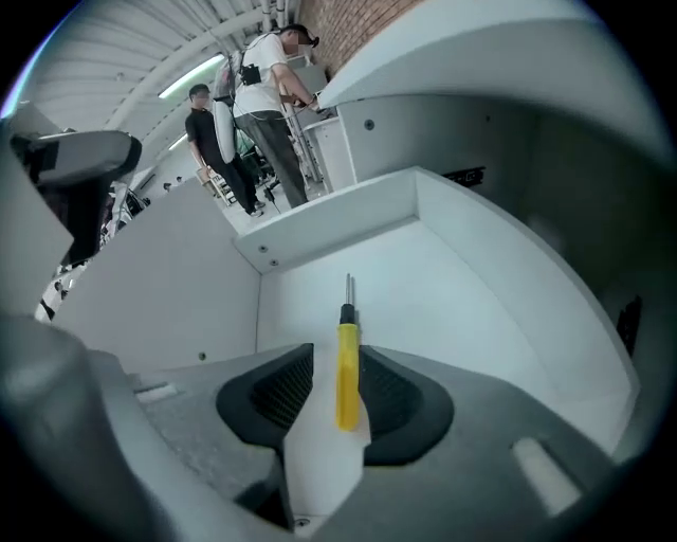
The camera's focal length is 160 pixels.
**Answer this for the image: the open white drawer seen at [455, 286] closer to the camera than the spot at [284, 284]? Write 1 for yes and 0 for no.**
1

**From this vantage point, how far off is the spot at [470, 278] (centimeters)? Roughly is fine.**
16 centimeters or so.

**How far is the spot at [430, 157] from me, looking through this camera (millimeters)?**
The spot at [430, 157] sits about 207 millimeters away.

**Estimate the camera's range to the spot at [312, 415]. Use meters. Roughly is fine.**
Estimated at 0.12 meters.

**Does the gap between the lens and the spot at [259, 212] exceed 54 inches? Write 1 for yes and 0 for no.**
1

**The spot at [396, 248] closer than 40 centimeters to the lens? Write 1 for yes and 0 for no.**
1

